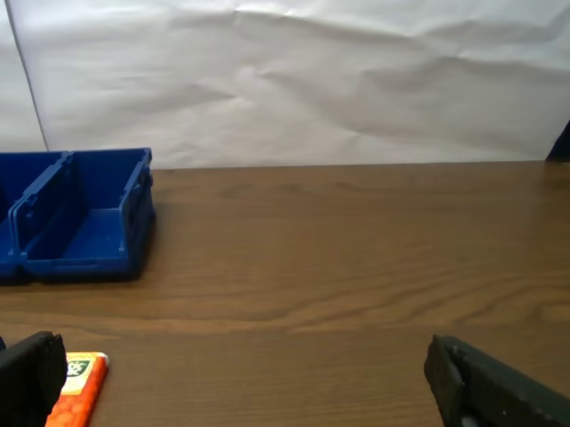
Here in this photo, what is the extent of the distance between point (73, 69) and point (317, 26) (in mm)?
330

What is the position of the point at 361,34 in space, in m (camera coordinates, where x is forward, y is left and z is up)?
(0.537, -0.102, 0.241)

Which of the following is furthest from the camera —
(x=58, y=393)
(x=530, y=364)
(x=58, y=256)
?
(x=58, y=256)

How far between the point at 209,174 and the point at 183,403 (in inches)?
15.16

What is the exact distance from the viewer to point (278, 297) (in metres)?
0.360

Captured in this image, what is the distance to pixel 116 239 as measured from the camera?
42.3 cm

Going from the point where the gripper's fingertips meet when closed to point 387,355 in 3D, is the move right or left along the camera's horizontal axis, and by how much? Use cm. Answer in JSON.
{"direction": "right", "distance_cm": 8.8}

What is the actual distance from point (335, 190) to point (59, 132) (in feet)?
1.325

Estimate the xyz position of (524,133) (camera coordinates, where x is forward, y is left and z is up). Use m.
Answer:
(0.651, -0.377, 0.127)

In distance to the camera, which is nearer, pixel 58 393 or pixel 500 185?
pixel 58 393

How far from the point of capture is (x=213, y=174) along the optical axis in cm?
59.2

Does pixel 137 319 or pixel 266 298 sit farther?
pixel 266 298

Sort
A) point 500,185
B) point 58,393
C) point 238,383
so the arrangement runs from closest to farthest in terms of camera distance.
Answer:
point 58,393 → point 238,383 → point 500,185

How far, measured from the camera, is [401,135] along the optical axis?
625 millimetres

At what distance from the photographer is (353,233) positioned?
1.523ft

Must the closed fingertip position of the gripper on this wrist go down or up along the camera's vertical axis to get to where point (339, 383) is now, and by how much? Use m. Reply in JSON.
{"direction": "down", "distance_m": 0.091}

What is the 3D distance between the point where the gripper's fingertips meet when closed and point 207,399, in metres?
0.197

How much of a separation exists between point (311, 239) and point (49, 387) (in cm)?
37.5

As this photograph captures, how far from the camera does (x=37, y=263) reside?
1.081 ft

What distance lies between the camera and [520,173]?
0.638 m

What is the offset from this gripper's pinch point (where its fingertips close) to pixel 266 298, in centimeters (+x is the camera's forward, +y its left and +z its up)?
(25.9, 0.9, -4.7)

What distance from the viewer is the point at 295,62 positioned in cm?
54.0

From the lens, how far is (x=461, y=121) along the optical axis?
625mm

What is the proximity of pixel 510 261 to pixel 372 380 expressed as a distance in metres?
0.233

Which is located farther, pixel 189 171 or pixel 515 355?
pixel 189 171

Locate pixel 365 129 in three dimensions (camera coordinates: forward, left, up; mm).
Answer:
(610, -121, 128)

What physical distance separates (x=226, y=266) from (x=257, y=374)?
0.444ft
